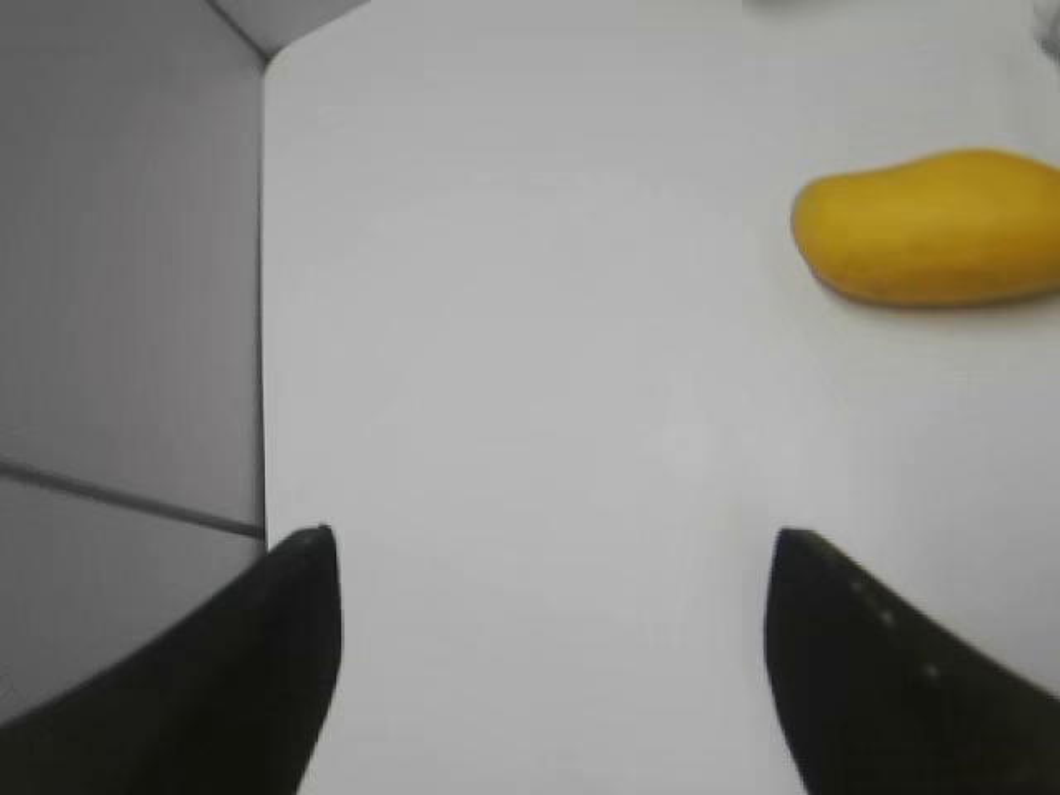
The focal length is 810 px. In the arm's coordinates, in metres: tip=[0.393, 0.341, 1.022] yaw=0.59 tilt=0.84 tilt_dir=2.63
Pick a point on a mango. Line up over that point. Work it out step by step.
Mango: at (931, 226)
Spot straight below the gripper: (818, 656)
Error right in the picture ≈ 0.065 m
Error up in the picture ≈ 0.157 m
Picture right, in the arm's axes = (cos(yaw), sin(yaw)) = (cos(0.59), sin(0.59)) = (0.831, 0.556)
Picture up, in the arm's axes = (-sin(yaw), cos(yaw)) = (-0.556, 0.831)
Move = error right × picture right + error up × picture up = 0.065 × (0.831, 0.556) + 0.157 × (-0.556, 0.831) = (-0.033, 0.167) m
New position = tip + move = (0.393, 0.341) + (-0.033, 0.167) = (0.360, 0.508) m
Length of the move = √((-0.033)² + 0.167²) = 0.170 m
Already lined up (within 0.02 m)? 0.170 ≥ 0.02, so no
